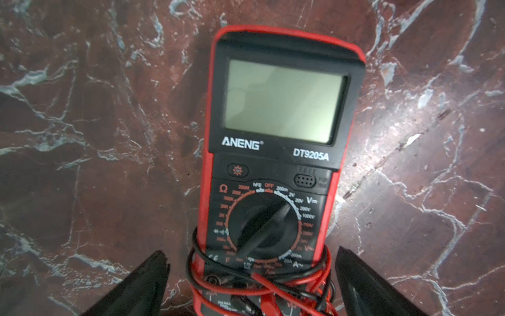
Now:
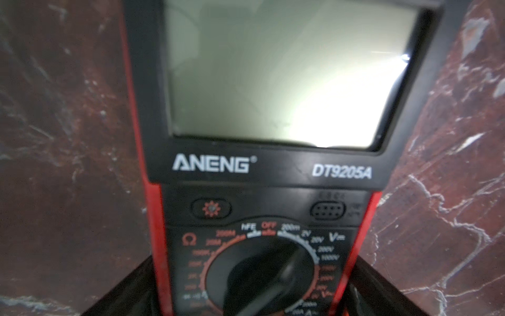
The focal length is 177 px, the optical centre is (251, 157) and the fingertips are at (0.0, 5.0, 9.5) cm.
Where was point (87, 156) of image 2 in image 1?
[157, 157]
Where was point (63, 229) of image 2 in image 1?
[136, 207]
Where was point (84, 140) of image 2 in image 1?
[157, 147]
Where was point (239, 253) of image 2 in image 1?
[251, 203]
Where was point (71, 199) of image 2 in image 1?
[144, 185]
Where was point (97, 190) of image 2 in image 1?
[160, 179]
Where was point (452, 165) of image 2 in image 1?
[403, 159]
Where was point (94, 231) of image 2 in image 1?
[153, 209]
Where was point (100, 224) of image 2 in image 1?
[158, 203]
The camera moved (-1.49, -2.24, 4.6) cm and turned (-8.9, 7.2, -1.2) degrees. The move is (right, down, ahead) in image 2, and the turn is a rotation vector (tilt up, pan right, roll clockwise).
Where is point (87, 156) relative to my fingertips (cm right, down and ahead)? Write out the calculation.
In image 1: (157, 157)
Lens distortion: small
Without the rotation = (157, 157) rotated by (8.9, -7.2, 1.2) degrees = (125, 126)
Shift in x = 125 - 87 = 38 px
Pixels from centre = 125 - 251 = -126 px
Depth = (focal length · move right - pixels from centre · move ahead) / shift = (177 · (-1.49) - (-126) · 4.6) / 38 = (-263.73 - (-579.6)) / 38 = 315.87 / 38 = 8.3 cm
Right of the camera = (x - centre x) · depth / focal length = (87 - 251) · 8.3 / 177 = -7.7 cm
Down from the camera = (y - centre y) · depth / focal length = (156 - 157) · 8.3 / 177 = 0.0 cm
Offset = (right, down, depth) - fingertips = (-7.7, 0.0, 8.3) - (0.0, 5.0, 9.5) = (-7.7, -5.0, -1.2) cm
Would the fingertips close on that exact spot? no
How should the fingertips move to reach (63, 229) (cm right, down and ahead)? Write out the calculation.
In image 1: (136, 207)
Lens distortion: small
Without the rotation = (136, 207) rotated by (8.9, -7.2, 1.2) degrees = (105, 179)
Shift in y = 179 - 229 = -50 px
Pixels from centre = 179 - 157 = 22 px
Depth = (focal length · move down - pixels from centre · move ahead) / shift = (177 · (-2.24) - 22 · 4.6) / (-50) = (-396.48 - 101.2) / (-50) = -497.68 / (-50) = 10.0 cm
Right of the camera ≈ -10.7 cm
Down from the camera ≈ 3.8 cm
Offset = (right, down, depth) - fingertips = (-10.7, 3.8, 10.0) - (0.0, 5.0, 9.5) = (-10.7, -1.2, 0.5) cm
Would the fingertips close on that exact spot? no
